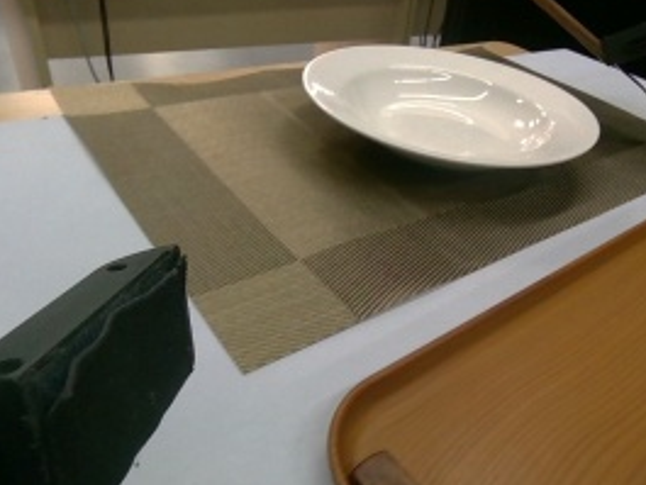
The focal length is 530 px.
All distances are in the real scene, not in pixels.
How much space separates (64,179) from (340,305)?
0.177m

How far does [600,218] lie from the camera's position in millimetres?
325

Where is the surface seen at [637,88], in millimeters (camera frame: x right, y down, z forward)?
(352, -173, 555)

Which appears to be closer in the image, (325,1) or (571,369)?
(571,369)

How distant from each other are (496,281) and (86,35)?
57.47 inches

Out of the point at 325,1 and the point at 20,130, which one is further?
the point at 325,1

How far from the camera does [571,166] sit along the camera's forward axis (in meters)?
0.383

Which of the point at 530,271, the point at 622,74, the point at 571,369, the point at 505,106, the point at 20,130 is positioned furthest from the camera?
the point at 622,74

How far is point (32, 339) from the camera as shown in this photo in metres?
0.066

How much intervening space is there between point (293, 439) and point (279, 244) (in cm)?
11.5

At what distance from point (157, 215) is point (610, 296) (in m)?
0.239

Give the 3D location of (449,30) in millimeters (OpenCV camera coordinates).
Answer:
(400, -666, 1637)

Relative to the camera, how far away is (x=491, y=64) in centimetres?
45.2

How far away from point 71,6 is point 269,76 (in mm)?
1158

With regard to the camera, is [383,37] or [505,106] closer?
[505,106]

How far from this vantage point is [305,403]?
0.200 metres

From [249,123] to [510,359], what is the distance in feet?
0.845

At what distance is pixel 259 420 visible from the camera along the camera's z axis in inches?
7.62

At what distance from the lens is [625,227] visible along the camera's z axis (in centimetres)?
31.7

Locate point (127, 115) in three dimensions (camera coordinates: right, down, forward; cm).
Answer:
(-13.3, -8.7, 38.7)

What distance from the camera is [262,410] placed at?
0.197 metres

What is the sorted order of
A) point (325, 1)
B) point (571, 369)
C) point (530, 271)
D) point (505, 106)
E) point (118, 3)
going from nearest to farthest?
point (571, 369) < point (530, 271) < point (505, 106) < point (118, 3) < point (325, 1)

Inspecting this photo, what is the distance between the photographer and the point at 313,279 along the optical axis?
258 mm
